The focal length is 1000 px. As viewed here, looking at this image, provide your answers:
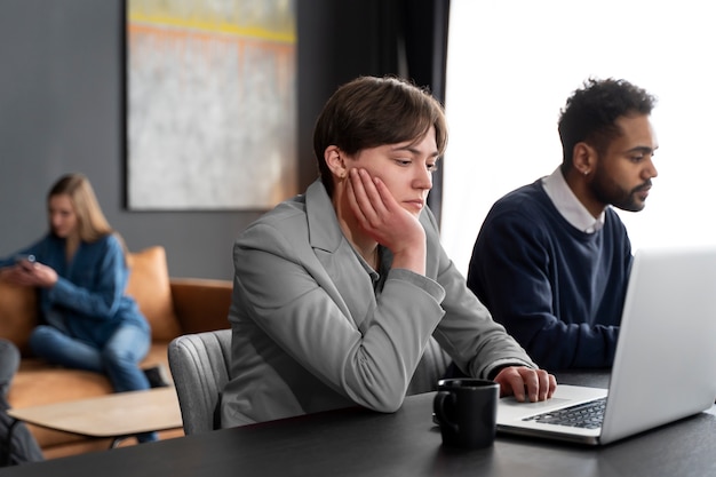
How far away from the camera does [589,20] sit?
466 centimetres

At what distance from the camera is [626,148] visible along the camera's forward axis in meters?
2.48

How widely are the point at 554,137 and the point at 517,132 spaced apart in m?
0.23

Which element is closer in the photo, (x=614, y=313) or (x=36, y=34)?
(x=614, y=313)

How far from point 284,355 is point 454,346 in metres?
0.39

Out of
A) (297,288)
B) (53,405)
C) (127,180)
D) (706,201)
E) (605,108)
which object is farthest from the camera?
(127,180)

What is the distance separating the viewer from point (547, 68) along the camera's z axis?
4.84 metres

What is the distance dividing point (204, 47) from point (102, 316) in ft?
5.49

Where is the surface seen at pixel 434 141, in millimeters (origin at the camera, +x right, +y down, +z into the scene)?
(138, -176, 1812)

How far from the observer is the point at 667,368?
1351mm

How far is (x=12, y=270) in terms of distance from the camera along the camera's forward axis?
166 inches

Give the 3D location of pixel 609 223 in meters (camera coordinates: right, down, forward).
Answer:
(0.64, -0.04, 2.56)

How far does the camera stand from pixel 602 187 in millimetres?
2471

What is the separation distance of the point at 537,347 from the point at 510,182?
2910mm

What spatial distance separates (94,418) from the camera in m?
3.08

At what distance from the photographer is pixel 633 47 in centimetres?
444

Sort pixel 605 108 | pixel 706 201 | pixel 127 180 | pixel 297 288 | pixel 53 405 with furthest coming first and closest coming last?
1. pixel 127 180
2. pixel 706 201
3. pixel 53 405
4. pixel 605 108
5. pixel 297 288

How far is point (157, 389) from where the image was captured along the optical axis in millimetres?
3719

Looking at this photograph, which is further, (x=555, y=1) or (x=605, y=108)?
(x=555, y=1)

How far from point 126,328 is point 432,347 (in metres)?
2.50

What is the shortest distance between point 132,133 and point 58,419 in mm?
2244

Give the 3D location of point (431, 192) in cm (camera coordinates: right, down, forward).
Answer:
(39, -24, 535)

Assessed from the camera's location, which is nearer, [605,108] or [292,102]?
[605,108]
